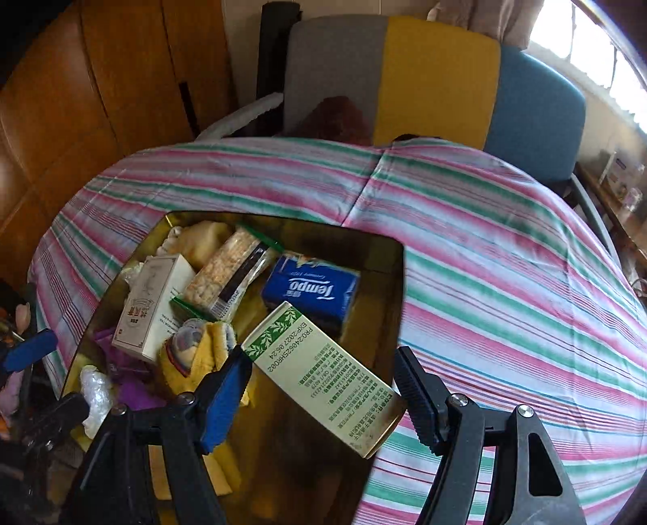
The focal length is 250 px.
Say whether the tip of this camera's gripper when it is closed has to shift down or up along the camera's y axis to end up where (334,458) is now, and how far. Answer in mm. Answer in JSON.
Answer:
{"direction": "down", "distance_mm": 97}

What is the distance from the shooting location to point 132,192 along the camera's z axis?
40.3 centimetres

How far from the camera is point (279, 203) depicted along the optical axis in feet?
1.039

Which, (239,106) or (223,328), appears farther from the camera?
(239,106)

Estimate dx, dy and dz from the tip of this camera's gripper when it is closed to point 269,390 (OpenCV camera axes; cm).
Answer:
(-4.4, 5.3, 6.0)

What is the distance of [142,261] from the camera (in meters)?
0.233

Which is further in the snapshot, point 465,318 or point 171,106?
point 171,106

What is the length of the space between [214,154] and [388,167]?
1.126 ft

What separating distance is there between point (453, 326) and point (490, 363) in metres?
0.056

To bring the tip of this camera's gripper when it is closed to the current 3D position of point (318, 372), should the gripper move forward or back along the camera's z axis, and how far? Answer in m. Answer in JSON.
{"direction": "back", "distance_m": 0.032}

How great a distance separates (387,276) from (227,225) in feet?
0.575

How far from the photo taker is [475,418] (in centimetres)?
6.4

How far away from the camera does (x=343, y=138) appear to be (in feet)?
2.147

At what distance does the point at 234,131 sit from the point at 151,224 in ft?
1.622

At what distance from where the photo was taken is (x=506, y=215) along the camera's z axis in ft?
0.929

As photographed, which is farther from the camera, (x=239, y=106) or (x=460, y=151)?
(x=239, y=106)

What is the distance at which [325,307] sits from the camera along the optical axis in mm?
194

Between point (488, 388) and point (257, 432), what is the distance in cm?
20.9

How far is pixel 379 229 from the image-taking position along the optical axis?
284 mm

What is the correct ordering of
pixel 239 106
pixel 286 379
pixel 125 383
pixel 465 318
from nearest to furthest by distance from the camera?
1. pixel 286 379
2. pixel 125 383
3. pixel 465 318
4. pixel 239 106

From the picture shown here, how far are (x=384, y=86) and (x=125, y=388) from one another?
0.947 m

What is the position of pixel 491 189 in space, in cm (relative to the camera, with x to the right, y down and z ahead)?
(25.7, -14.1, 29.3)

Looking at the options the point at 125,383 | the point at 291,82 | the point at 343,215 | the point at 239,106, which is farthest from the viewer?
the point at 239,106

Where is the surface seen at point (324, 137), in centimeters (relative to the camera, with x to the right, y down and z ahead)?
(0.8, -46.3, 70.0)

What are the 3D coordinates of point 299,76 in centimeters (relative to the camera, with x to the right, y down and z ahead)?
(-8.4, -76.9, 69.0)

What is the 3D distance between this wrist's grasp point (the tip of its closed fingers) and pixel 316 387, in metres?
0.036

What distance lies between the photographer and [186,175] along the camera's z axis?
397 mm
